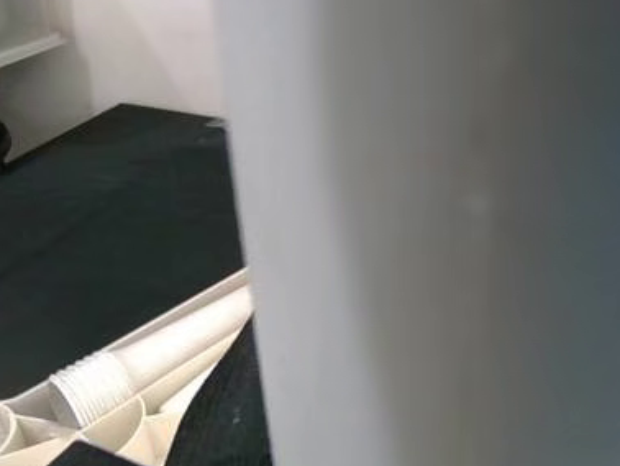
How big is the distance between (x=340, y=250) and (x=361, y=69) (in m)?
0.017

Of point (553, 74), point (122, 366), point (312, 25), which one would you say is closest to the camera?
point (553, 74)

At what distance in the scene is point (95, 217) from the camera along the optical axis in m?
0.707

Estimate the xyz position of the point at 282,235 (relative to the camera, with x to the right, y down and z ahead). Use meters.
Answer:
(-0.003, 0.000, 0.071)

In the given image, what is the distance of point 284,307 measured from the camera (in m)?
0.073

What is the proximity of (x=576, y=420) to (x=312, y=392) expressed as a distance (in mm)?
26

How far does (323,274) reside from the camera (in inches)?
2.65

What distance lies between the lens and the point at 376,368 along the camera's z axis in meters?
0.064

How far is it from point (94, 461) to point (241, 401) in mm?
26

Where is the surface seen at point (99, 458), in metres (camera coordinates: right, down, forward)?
(-0.026, 0.027, 0.090)

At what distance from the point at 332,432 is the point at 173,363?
0.399 metres

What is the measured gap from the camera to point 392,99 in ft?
0.198

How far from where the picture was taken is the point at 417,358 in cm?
6.1

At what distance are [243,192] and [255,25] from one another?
0.074ft

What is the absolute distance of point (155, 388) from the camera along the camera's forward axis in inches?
17.19

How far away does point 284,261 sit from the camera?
0.235ft

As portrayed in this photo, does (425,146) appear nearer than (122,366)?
Yes

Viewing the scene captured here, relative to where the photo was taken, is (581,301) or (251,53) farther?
(251,53)

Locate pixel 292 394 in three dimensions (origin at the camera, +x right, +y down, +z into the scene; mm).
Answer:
(-2, 17, 73)

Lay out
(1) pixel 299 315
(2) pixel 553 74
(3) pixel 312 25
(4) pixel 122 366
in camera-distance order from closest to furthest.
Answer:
(2) pixel 553 74 < (1) pixel 299 315 < (3) pixel 312 25 < (4) pixel 122 366

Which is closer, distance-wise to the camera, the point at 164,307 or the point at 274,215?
the point at 274,215

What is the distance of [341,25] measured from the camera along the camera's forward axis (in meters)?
0.093
